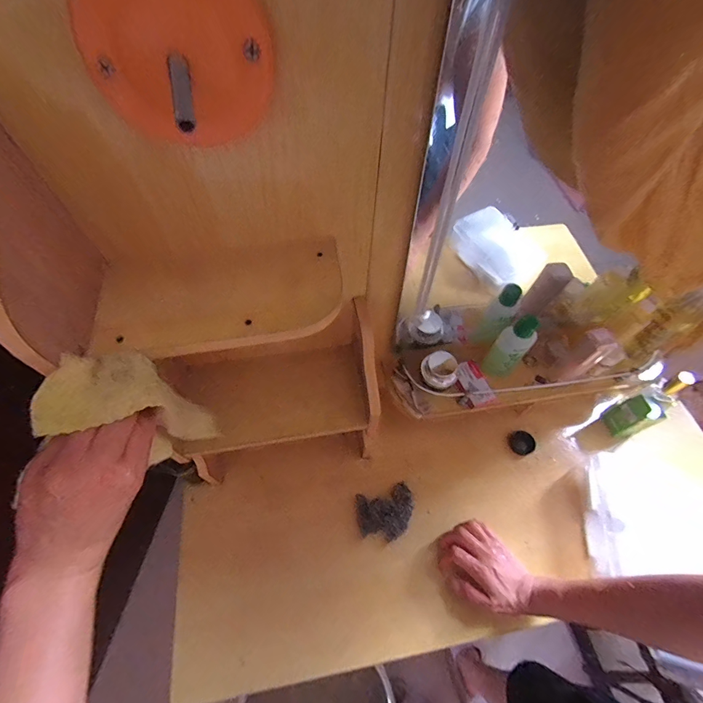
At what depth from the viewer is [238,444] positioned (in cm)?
43.0

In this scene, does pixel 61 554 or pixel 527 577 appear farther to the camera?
pixel 527 577

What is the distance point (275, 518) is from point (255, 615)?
4.66 inches

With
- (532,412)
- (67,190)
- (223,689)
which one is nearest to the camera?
(67,190)

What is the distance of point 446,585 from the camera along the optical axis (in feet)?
1.60

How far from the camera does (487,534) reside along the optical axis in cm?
50.1

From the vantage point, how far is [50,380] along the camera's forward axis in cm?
23.4

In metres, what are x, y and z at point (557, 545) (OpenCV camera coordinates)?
(0.297, 0.280, 0.518)

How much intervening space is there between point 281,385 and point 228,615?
0.32 metres

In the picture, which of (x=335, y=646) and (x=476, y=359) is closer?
(x=335, y=646)

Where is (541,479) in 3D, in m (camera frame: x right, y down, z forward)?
(0.302, 0.204, 0.572)

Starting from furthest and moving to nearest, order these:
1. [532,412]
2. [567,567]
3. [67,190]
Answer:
[532,412]
[567,567]
[67,190]

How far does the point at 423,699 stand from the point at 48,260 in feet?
3.99

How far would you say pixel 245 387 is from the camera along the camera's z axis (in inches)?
17.65

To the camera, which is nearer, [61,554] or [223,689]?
[61,554]

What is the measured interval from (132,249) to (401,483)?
0.46m

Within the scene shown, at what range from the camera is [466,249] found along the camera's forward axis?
2.511 feet

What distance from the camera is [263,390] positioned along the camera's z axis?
1.478ft

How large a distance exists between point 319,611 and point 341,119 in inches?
22.19

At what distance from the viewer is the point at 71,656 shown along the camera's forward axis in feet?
0.72

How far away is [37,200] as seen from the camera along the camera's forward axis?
240mm

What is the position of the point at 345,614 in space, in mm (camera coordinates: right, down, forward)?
(-8, 351, 481)

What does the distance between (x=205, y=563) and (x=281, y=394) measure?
0.28 m
